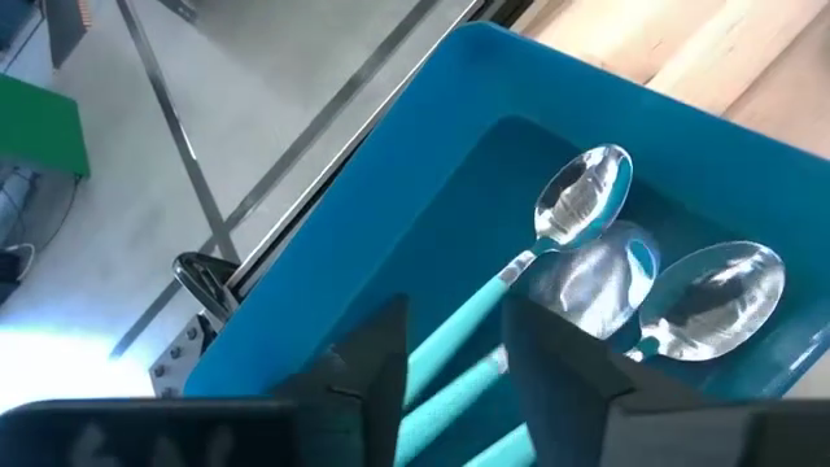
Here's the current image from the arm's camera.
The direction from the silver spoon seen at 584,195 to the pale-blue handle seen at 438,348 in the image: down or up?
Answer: Down.
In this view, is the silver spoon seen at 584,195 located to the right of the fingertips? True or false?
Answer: True.
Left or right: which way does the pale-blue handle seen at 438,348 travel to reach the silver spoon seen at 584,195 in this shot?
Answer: Right.
